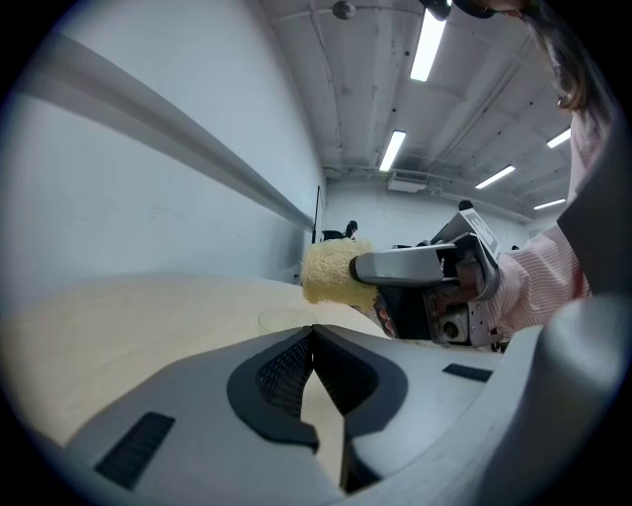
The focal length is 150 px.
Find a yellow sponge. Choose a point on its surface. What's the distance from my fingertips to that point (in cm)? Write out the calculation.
Where the fingertips would meet: pixel (323, 319), depth ≈ 11.0 cm
Yellow sponge: pixel (326, 277), depth ≈ 14.3 cm
Forward = object depth − fingertip depth = 14.3 − 11.0 = 3.3 cm
Right of the fingertips ≈ 0.4 cm
Down from the fingertips ≈ -2.8 cm
Straight-line distance = √(forward² + right² + down²) = √(3.3² + 0.4² + (-2.8)²) = 4.3 cm
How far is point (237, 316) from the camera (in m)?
0.332
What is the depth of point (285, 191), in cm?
157.8
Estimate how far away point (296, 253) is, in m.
2.706
